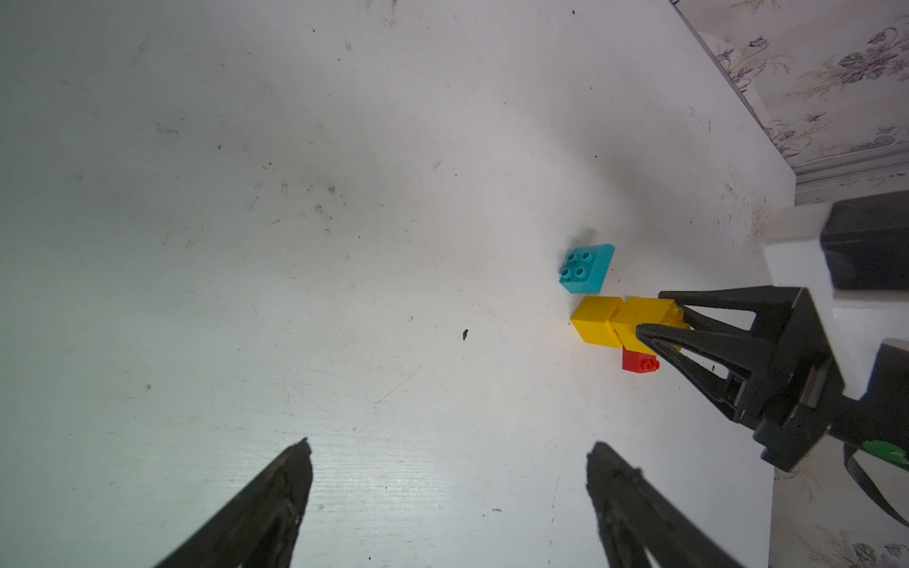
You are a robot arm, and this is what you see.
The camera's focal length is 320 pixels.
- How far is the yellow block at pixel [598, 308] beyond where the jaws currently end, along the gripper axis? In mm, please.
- 194 millimeters
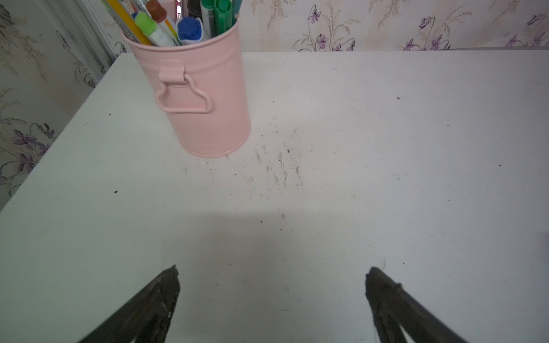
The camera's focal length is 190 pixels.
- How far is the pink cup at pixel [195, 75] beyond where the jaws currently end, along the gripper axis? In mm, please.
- 103 millimeters
